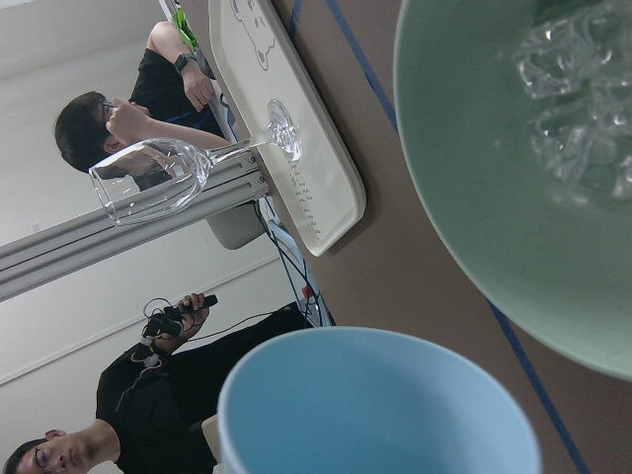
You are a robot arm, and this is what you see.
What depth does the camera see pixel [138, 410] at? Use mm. I'd say 1120 mm.
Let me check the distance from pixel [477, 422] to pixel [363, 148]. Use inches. About 9.4 in.
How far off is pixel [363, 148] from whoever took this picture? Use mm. About 347 mm from the camera.
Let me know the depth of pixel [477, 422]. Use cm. 14.5 cm, roughly.
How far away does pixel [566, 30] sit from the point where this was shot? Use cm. Its depth is about 16.0 cm.
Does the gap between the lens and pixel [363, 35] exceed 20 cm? Yes
